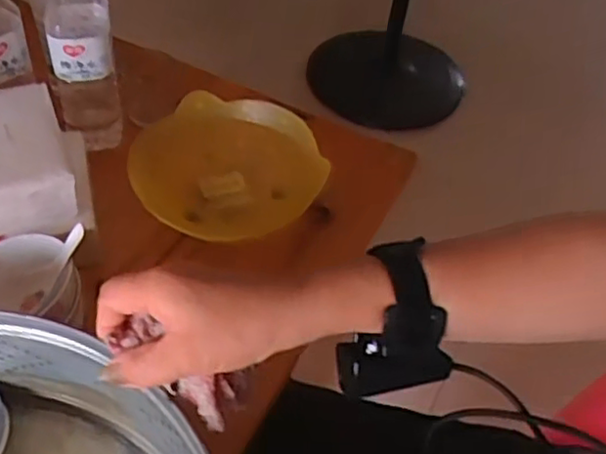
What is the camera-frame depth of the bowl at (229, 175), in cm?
62.8
